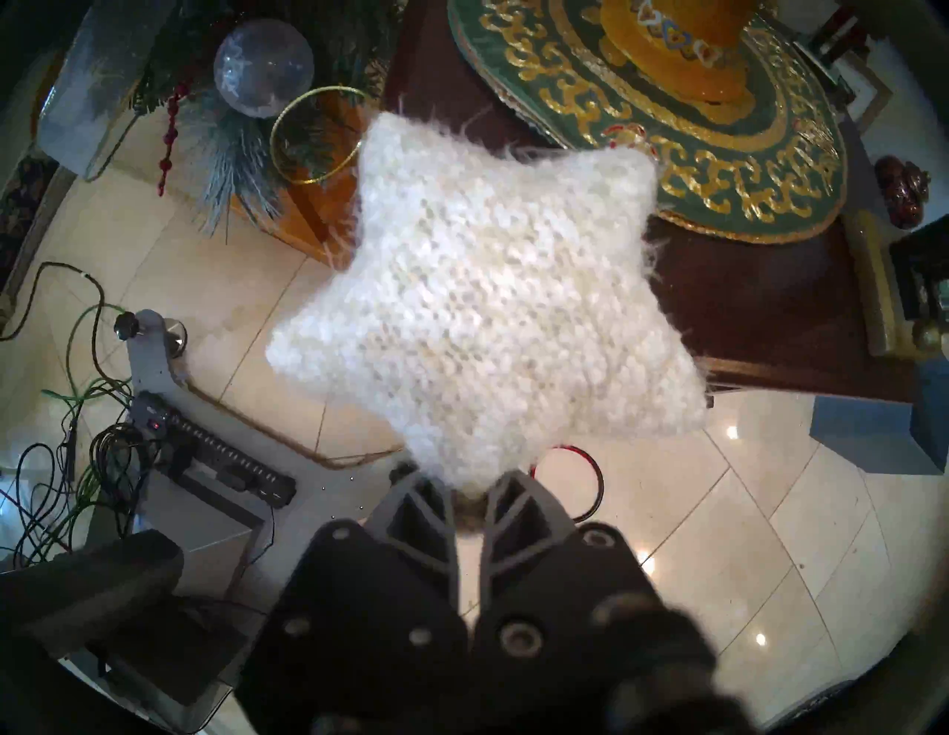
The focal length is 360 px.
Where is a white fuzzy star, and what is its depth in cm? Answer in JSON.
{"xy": [493, 303], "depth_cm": 7.7}
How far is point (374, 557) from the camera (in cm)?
7.0
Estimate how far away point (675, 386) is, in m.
0.09
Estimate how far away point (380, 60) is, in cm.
24.5
